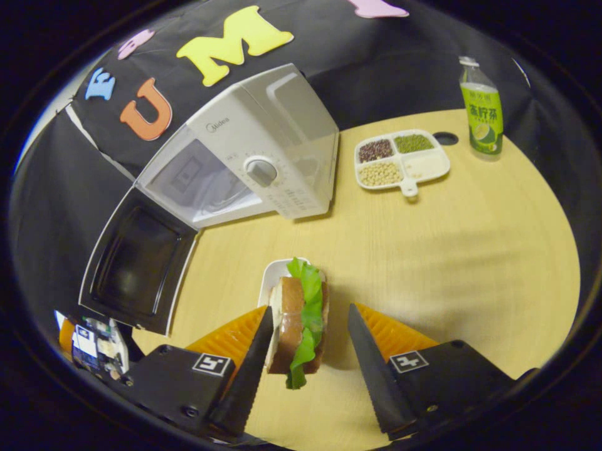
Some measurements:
Find the difference in distance from the camera, the surface at (x=330, y=173) versus the surface at (x=434, y=177).
1) 16.0 cm 2) 3.1 cm 3) 5.3 cm 4) 9.2 cm
4
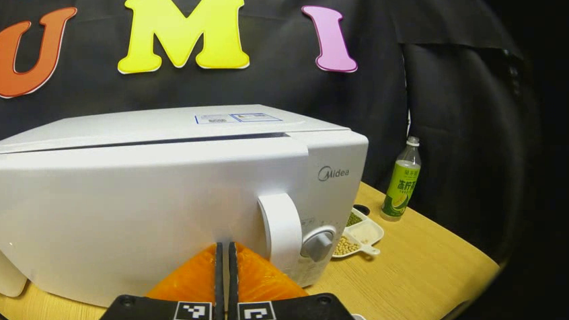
Find the difference in distance from the camera, the surface at (x=262, y=12) versus the surface at (x=273, y=139).
1) 35.9 cm 2) 9.8 cm 3) 18.8 cm 4) 68.6 cm
1
